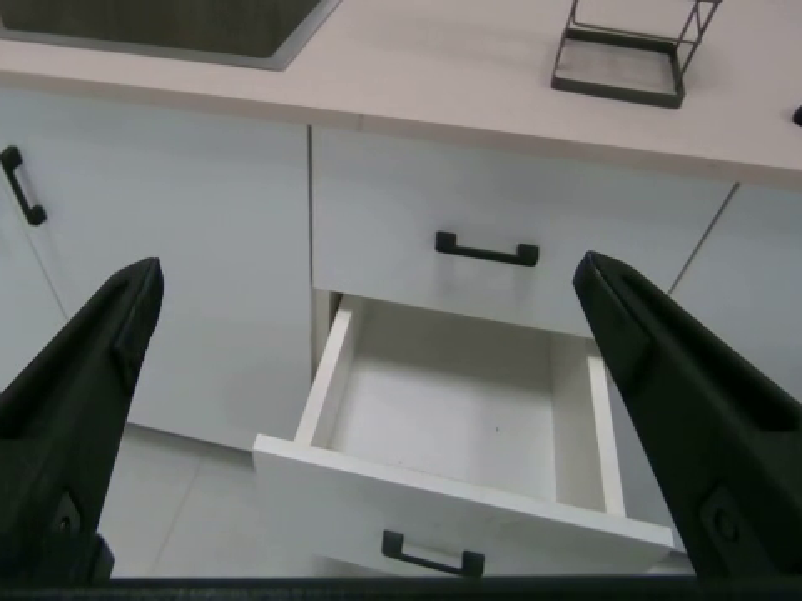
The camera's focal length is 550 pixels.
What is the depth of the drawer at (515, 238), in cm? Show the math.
True span ≈ 36.8 cm
Edge pixels: (314, 211), (685, 262)
Span in the image = sqrt((685 - 314)^2 + (262 - 211)^2) = 374 px
Depth = focal length * true span / span in the image = 550 * 36.8 / 374 = 54.1 cm
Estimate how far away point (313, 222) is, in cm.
58.8
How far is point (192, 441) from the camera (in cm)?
107.8
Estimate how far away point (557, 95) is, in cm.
51.2
